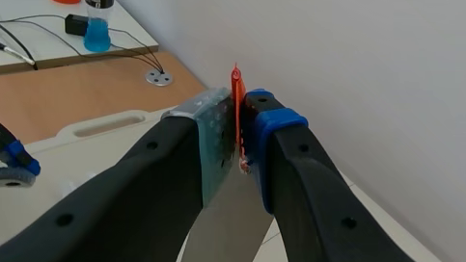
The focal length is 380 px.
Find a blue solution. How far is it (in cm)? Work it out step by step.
Location: (97, 41)
Edges: (97, 18), (97, 51)
Span in the image = 51 − 18 = 33 px
Actual span ≈ 9.0 cm
Distance from the camera = focal length × actual span ÷ span in the image = 380 × 9.0 ÷ 33 = 103.6 cm
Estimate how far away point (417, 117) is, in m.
0.650
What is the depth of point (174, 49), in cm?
114.6
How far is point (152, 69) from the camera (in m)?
1.064
